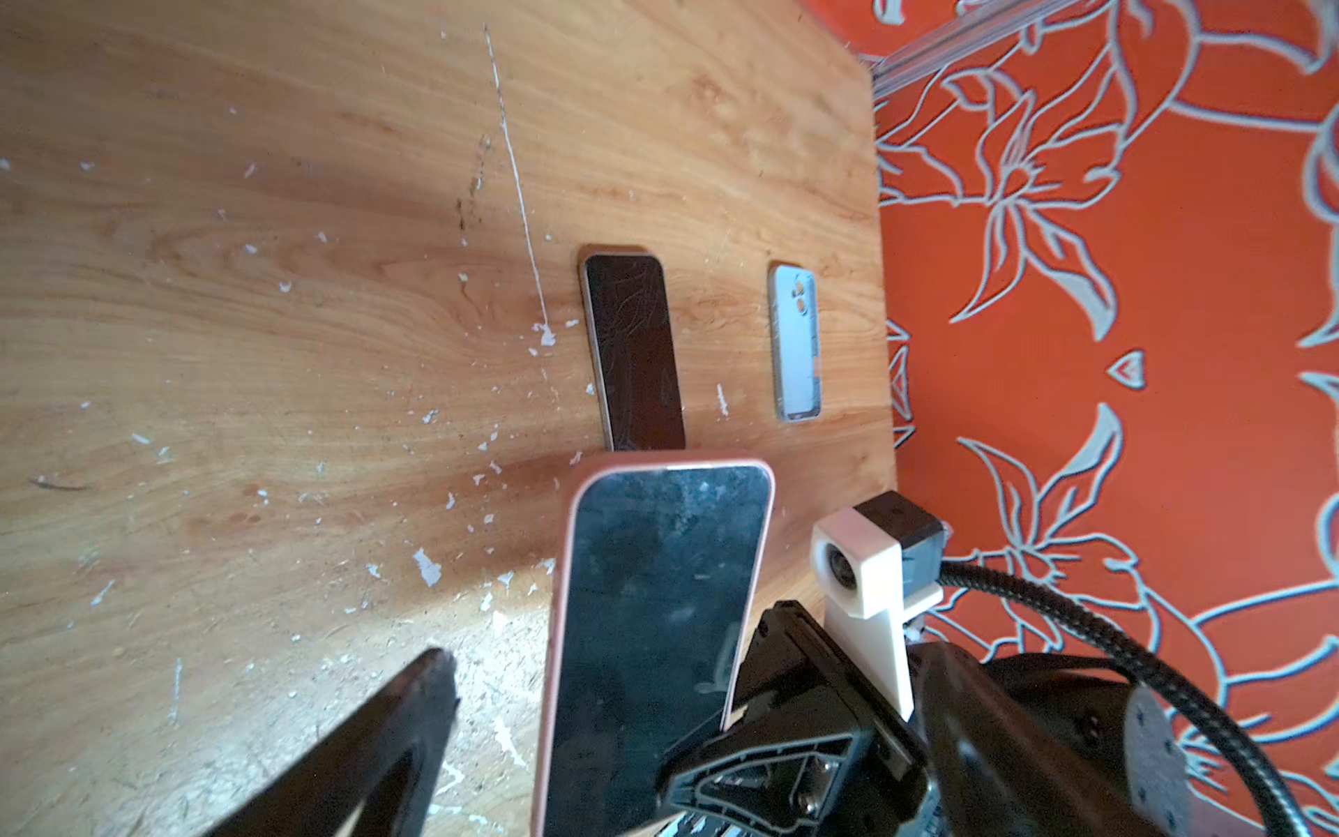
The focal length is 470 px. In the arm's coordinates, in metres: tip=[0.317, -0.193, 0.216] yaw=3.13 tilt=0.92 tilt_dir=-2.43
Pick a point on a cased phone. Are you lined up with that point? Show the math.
Cased phone: pixel (653, 622)
Spot straight below the gripper: (395, 537)
Offset right in the image ≈ 0.039 m
Offset up in the image ≈ -0.013 m
Image right, in the arm's axes = (cos(yaw), sin(yaw)) = (cos(3.13), sin(3.13)) = (-1.000, 0.012)
Image up, in the arm's axes = (-sin(yaw), cos(yaw)) = (-0.012, -1.000)
Move = offset right × image right + offset up × image up = 0.039 × (-1.000, 0.012) + (-0.013) × (-0.012, -1.000) = (-0.039, 0.013) m
Goal = tip + move = (0.317, -0.193) + (-0.039, 0.013) = (0.278, -0.180) m
Length of the move = √((-0.039)² + 0.013²) = 0.041 m
Lined up (within 0.02 m)? 0.041 ≥ 0.02, so no
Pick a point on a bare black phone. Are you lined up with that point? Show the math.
Bare black phone: pixel (634, 349)
Spot straight below the gripper: (395, 537)
Offset right in the image ≈ 0.145 m
Offset up in the image ≈ 0.108 m
Image right, in the arm's axes = (cos(yaw), sin(yaw)) = (cos(3.13), sin(3.13)) = (-1.000, 0.012)
Image up, in the arm's axes = (-sin(yaw), cos(yaw)) = (-0.012, -1.000)
Move = offset right × image right + offset up × image up = 0.145 × (-1.000, 0.012) + 0.108 × (-0.012, -1.000) = (-0.146, -0.106) m
Goal = tip + move = (0.317, -0.193) + (-0.146, -0.106) = (0.171, -0.299) m
Length of the move = √((-0.146)² + (-0.106)²) = 0.180 m
Lined up (within 0.02 m)? 0.180 ≥ 0.02, so no
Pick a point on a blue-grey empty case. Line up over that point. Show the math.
Blue-grey empty case: pixel (798, 340)
Spot straight below the gripper: (395, 537)
Offset right in the image ≈ 0.369 m
Offset up in the image ≈ 0.148 m
Image right, in the arm's axes = (cos(yaw), sin(yaw)) = (cos(3.13), sin(3.13)) = (-1.000, 0.012)
Image up, in the arm's axes = (-sin(yaw), cos(yaw)) = (-0.012, -1.000)
Move = offset right × image right + offset up × image up = 0.369 × (-1.000, 0.012) + 0.148 × (-0.012, -1.000) = (-0.371, -0.144) m
Goal = tip + move = (0.317, -0.193) + (-0.371, -0.144) = (-0.054, -0.337) m
Length of the move = √((-0.371)² + (-0.144)²) = 0.398 m
Lined up before the move (within 0.02 m)? 0.398 ≥ 0.02, so no
